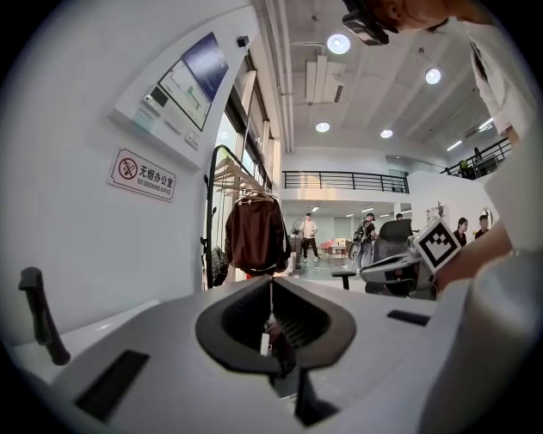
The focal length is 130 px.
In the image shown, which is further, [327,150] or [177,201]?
[327,150]

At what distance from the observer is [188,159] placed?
0.455m

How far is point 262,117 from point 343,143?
3.892m

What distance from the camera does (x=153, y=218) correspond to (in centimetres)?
35.9

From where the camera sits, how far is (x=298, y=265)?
12.284 feet

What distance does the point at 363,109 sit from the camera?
3334mm

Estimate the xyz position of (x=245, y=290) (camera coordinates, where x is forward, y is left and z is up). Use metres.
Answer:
(0.082, 0.018, -0.051)

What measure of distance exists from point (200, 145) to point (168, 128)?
0.197 meters

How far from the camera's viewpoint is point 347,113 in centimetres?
375.3

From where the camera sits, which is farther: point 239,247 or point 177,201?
point 239,247

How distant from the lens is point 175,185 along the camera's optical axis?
0.451 m

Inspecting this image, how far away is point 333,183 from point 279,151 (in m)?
2.616

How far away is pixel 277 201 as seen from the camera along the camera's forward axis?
47.94 inches

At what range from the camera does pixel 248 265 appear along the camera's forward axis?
1.199 metres

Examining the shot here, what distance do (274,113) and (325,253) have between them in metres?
5.327

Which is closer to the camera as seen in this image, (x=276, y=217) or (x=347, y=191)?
(x=276, y=217)

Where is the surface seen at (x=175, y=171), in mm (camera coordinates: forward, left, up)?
(444, 390, 186)

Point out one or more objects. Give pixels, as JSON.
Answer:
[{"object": "black office chair", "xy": [394, 241]}]
